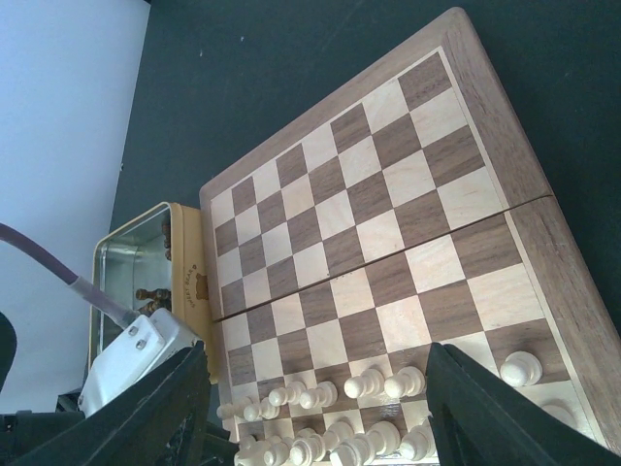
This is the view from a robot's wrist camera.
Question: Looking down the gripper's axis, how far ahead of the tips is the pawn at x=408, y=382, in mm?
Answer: Close to 85 mm.

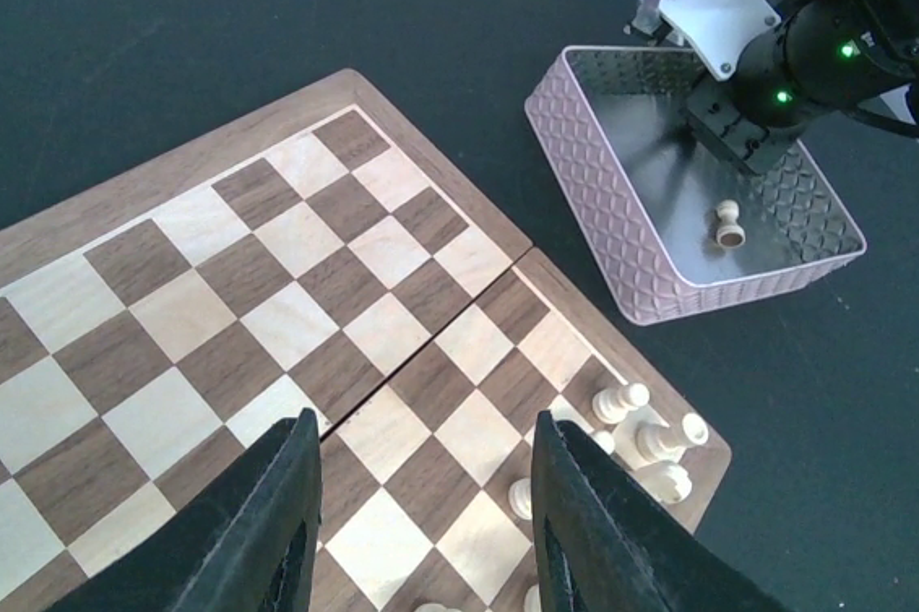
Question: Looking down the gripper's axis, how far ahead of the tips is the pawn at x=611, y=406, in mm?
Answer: Close to 156 mm.

